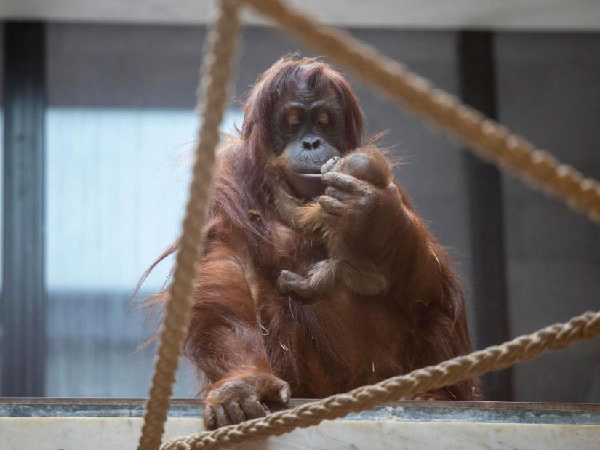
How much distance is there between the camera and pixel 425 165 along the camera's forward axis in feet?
34.9

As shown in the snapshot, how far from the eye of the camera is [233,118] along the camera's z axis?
993 cm

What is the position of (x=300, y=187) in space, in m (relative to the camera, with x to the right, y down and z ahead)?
(0.00, -0.11, 5.08)

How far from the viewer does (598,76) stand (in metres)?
11.0

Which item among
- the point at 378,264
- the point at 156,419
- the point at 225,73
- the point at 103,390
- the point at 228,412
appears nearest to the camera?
the point at 225,73

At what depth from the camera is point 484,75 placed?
10.8 m

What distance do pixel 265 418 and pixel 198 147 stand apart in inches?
29.1

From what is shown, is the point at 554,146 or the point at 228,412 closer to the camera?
the point at 228,412

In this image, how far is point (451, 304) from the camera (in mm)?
5338

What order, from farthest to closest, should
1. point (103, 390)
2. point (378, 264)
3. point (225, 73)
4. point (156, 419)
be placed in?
point (103, 390) > point (378, 264) > point (156, 419) > point (225, 73)

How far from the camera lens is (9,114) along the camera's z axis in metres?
10.3

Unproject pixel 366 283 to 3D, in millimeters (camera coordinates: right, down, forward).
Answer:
(189, 164, 4936)

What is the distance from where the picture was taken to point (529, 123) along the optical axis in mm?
10878

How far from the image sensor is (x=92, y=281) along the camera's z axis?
1024 cm

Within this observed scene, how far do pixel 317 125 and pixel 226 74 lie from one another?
2824 mm

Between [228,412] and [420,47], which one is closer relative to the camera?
[228,412]

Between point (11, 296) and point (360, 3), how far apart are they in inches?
103

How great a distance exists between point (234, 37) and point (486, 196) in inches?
329

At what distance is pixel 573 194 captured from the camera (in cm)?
231

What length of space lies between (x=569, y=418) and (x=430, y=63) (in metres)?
6.88

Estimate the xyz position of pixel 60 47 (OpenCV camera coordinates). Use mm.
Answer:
(-1429, -1057, 10397)

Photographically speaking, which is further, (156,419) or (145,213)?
(145,213)

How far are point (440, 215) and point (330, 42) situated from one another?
8355 millimetres
